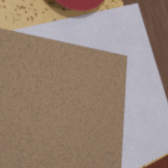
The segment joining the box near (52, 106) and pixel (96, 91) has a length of 91 mm.
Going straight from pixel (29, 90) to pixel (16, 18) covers 141 mm.
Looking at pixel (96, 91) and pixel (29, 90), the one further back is pixel (96, 91).
